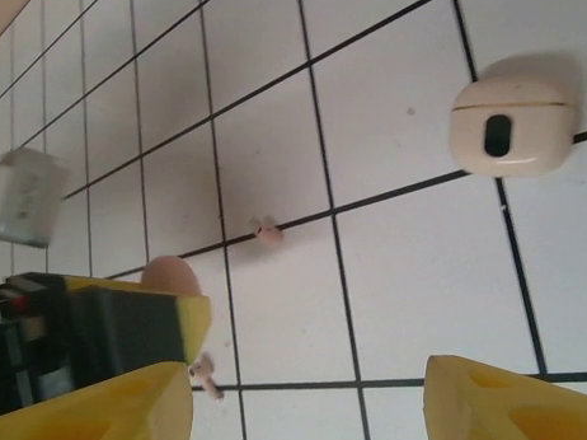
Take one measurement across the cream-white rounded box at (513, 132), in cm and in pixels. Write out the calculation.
Real size ≈ 4.4 cm
Opposite edges: (511, 77), (516, 176)
Apparent size = √((516 - 511)² + (176 - 77)²) = 99 px
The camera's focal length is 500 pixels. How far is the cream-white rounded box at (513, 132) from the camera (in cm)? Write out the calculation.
Depth = focal length × real size / apparent size = 500 × 4.4 / 99 = 22.2 cm
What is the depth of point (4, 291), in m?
0.227
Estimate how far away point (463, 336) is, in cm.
24.6
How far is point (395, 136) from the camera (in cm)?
28.1
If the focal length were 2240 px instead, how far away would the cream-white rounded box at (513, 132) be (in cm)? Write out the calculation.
Depth = focal length × real size / apparent size = 2240 × 4.4 / 99 = 99.6 cm
